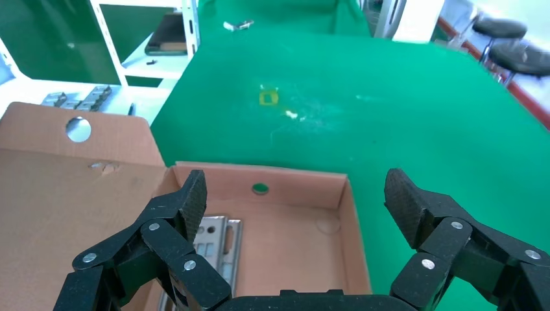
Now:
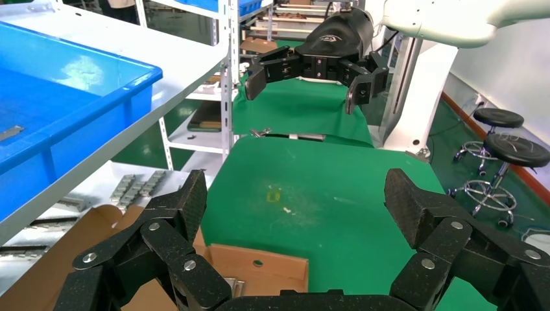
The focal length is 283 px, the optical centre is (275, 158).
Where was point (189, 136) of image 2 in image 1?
[149, 61]
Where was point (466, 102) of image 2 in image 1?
[458, 19]
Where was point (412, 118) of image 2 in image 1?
[411, 28]
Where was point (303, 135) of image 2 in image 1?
hidden
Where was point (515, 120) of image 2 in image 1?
[519, 29]
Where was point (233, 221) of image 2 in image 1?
[212, 134]
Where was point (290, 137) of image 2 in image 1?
hidden
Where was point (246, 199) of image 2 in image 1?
[229, 103]
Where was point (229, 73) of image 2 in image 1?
out of view
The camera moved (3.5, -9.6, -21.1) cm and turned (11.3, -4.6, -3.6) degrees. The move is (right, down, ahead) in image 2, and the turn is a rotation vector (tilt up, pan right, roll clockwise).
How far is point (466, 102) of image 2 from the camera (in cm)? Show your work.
Match in image 1: (458, 19)
Lens distortion: small
With the camera's turn undone = (458, 19) rotated by (-11.3, 4.6, 3.6) degrees = (484, 89)
Disparity in x = 484 - 466 = 18 px
Pixels from centre = 484 - 275 = 209 px
Depth = (focal length * move right - pixels from centre * move ahead) / disparity = (283 * 3.5 - 209 * (-21.1)) / 18 = (990.5 - (-4409.9)) / 18 = 5400.4 / 18 = 300.0 cm
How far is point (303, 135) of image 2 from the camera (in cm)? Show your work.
Match in image 1: hidden, so can't triangulate
Depth by eye ≈ 144.3 cm
